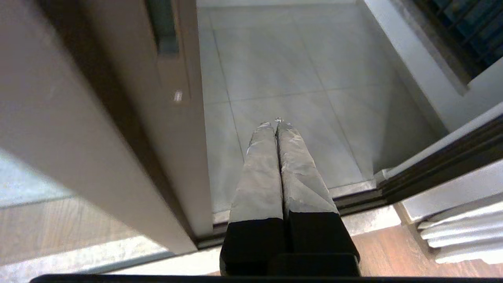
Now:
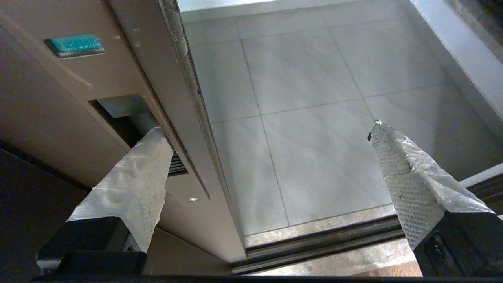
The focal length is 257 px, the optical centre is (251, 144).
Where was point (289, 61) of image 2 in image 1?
[259, 52]
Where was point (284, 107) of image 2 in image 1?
[253, 95]
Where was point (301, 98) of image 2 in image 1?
[269, 88]
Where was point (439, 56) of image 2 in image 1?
[391, 58]
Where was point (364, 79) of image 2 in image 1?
[326, 74]
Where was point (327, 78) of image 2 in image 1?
[294, 71]
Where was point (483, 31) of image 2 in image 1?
[425, 38]
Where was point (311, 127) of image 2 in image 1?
[278, 114]
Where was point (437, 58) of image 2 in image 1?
[389, 60]
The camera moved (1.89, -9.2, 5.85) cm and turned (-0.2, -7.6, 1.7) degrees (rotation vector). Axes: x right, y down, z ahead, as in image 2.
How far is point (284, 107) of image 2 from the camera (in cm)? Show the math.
In image 1: (253, 95)
Lens distortion: small
With the camera's turn undone = (253, 95) rotated by (0.2, 7.6, -1.7) degrees = (286, 93)
Parallax in y = 93 - 107 = -14 px
Pixels from centre = 93 - 144 = -51 px
Depth = (focal length * move down - pixels from centre * move ahead) / parallax = (257 * (-9.2) - (-51) * 5.85) / (-14) = (-2364.4 - (-298.35)) / (-14) = -2066.05 / (-14) = 147.6 cm
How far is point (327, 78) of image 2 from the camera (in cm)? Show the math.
In image 1: (294, 71)
Lens distortion: small
With the camera's turn undone = (294, 71) rotated by (0.2, 7.6, -1.7) degrees = (328, 66)
Parallax in y = 66 - 78 = -12 px
Pixels from centre = 66 - 144 = -78 px
Depth = (focal length * move down - pixels from centre * move ahead) / parallax = (257 * (-9.2) - (-78) * 5.85) / (-12) = (-2364.4 - (-456.3)) / (-12) = -1908.1 / (-12) = 159.0 cm
